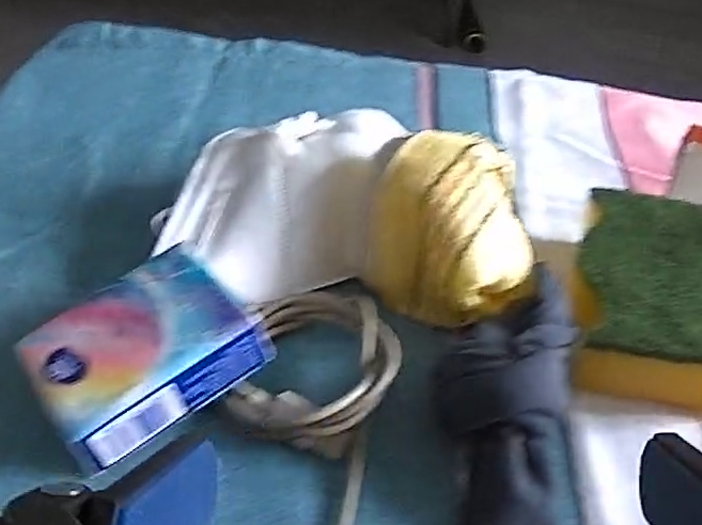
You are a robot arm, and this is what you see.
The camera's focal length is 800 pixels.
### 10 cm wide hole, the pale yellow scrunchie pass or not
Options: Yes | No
Yes

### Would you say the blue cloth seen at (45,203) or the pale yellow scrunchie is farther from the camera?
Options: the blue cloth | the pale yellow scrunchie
the blue cloth

